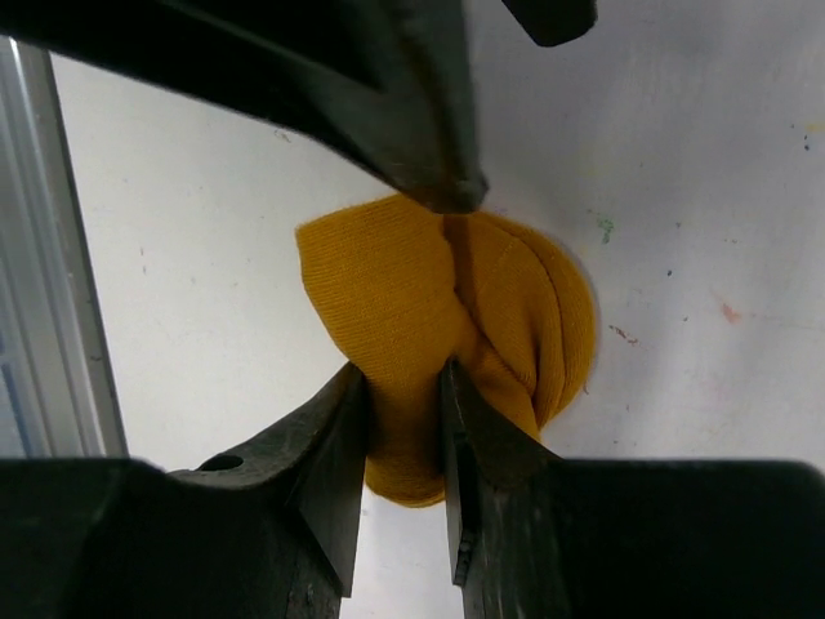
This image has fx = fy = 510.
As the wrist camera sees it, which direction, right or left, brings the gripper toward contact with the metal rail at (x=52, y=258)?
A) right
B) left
B

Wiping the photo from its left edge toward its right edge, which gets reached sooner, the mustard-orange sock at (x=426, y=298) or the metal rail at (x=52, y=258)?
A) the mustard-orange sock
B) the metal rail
B

